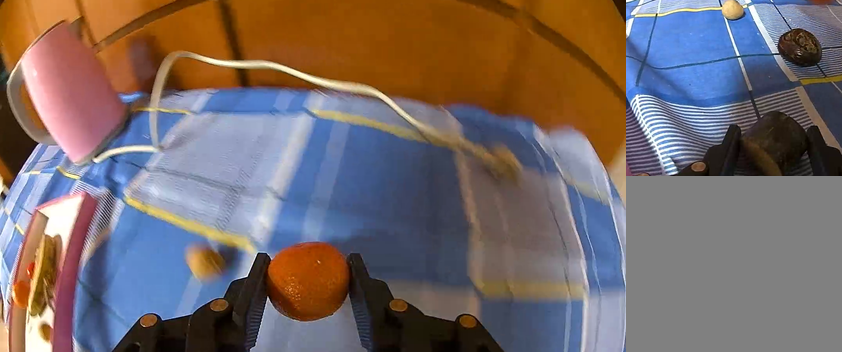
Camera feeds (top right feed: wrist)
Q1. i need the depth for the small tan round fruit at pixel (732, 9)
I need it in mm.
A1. approx. 222 mm

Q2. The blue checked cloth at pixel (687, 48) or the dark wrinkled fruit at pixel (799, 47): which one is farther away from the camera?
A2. the blue checked cloth

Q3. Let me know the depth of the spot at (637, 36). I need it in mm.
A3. approx. 208 mm

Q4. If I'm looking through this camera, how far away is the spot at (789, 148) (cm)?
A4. approx. 9.7 cm

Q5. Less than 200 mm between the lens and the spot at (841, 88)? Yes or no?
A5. yes

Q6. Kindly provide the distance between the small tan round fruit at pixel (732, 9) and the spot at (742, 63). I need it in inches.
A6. approx. 3.3 in

